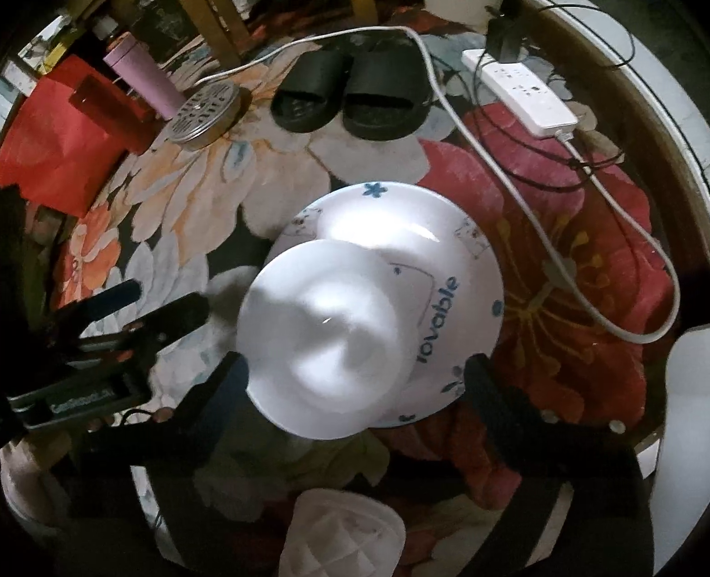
> what depth is pixel (450, 210) at
Give it in centimetres. Return JSON.
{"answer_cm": 19.7}
> Is it more than 60cm from the camera to pixel (331, 111)? Return JSON.
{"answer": false}
> Taking pixel (487, 501) as the closer one, how much farther is pixel (204, 253)? Give it in centimetres. Return JSON.
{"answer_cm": 11.5}
> Are the camera and pixel (152, 250) separated by more than 13cm? Return JSON.
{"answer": true}
> Depth reading at pixel (468, 419)? Give it in centimetres. Return JSON.
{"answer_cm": 21.6}
> depth from camera for pixel (549, 245)
Give it in centimetres. Return JSON.
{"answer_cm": 21.3}
> Pixel (487, 501) to pixel (152, 250), how far? Give it in centimetres. Return JSON.
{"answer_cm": 51.1}
